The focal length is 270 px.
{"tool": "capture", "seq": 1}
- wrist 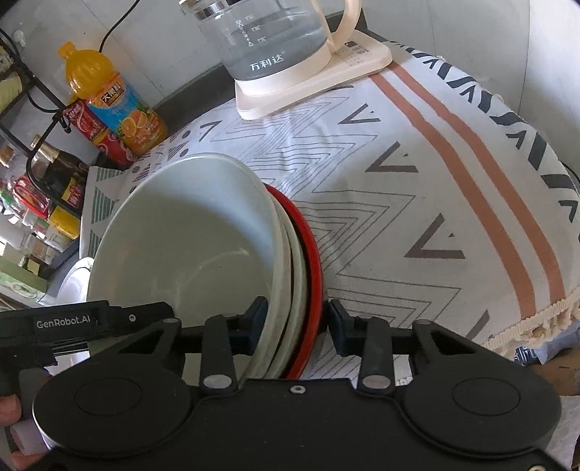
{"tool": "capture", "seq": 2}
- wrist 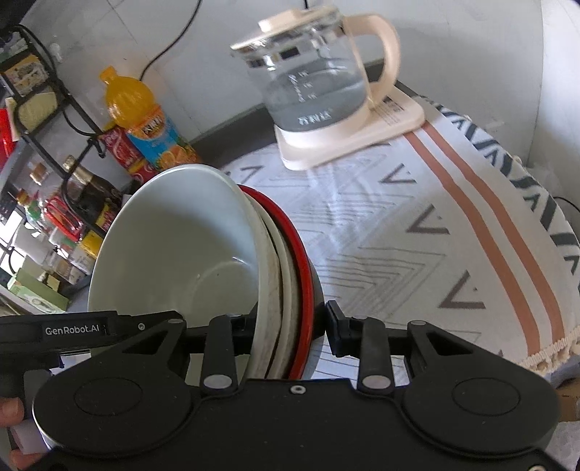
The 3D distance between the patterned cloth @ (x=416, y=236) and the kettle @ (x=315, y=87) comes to 20.7 centimetres.
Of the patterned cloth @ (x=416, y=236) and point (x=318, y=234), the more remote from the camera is point (x=318, y=234).
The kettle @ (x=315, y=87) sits 28.7 centimetres from the camera.
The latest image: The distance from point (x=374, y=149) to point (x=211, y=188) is 28.1 centimetres.
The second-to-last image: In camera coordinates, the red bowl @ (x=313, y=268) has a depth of 11.7 centimetres.
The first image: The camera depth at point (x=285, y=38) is 24.6 centimetres.
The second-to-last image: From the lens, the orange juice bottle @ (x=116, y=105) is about 33.7 centimetres away.
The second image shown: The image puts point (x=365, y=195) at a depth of 31.1 centimetres.
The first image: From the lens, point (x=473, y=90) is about 21.9 centimetres away.
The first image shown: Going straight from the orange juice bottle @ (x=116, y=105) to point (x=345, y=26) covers 37.8 centimetres.
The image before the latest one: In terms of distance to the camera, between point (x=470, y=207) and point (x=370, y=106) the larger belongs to point (x=370, y=106).
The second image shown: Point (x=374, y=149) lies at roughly 35.1 centimetres from the camera.
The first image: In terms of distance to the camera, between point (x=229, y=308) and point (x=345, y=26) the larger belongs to point (x=345, y=26).
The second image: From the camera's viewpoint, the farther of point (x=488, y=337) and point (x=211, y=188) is point (x=488, y=337).
